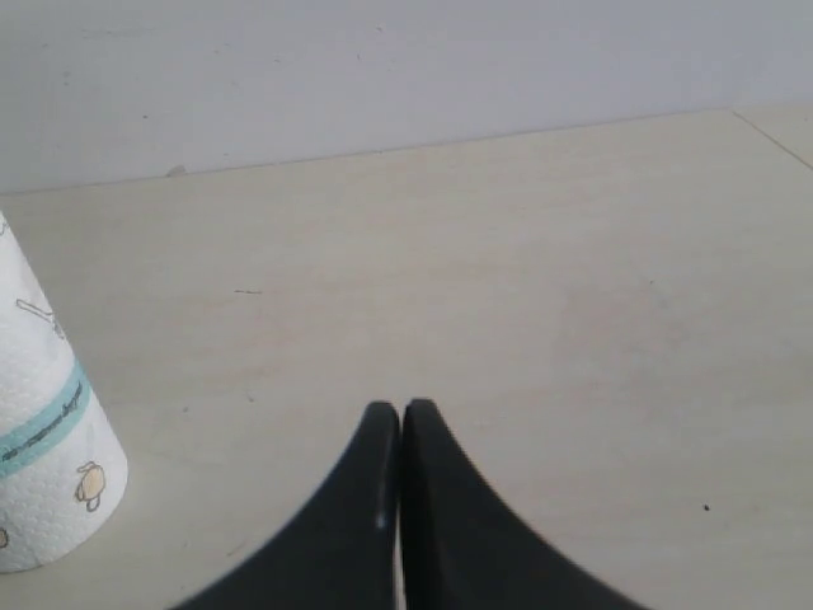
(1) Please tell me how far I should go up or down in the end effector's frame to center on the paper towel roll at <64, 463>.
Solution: Down 11.2 centimeters.
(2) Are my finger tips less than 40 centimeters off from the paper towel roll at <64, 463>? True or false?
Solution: True.
